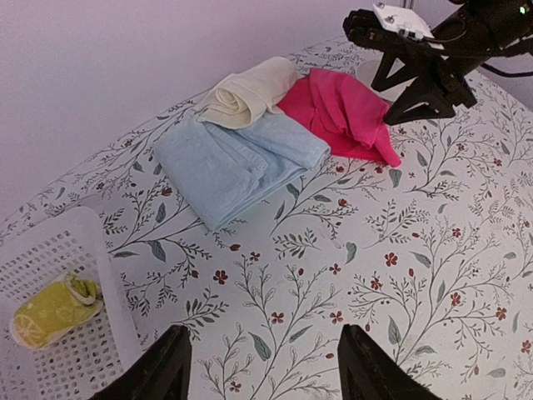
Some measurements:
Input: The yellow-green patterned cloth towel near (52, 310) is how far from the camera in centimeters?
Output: Relative to the camera, the yellow-green patterned cloth towel near (52, 310) sits at a depth of 23.4 cm.
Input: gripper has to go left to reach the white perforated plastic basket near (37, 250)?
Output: yes
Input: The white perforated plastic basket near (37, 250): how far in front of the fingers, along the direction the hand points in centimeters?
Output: The axial distance from the jaws to the white perforated plastic basket near (37, 250) is 13.6 cm.
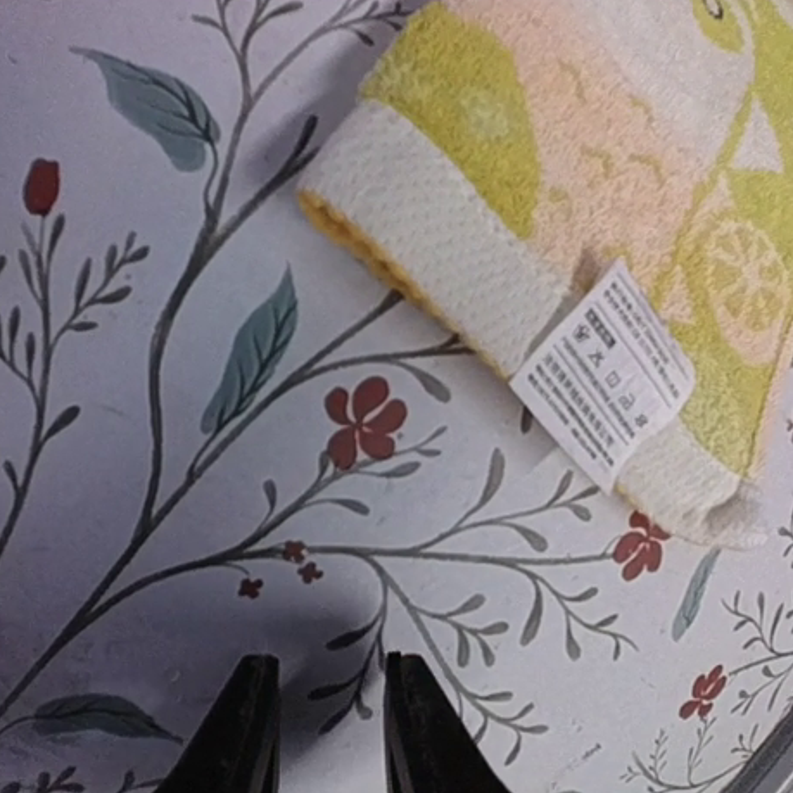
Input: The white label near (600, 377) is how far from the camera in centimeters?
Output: Relative to the camera, the white label near (600, 377) sits at a depth of 9.5 cm.
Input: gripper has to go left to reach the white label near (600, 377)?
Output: no
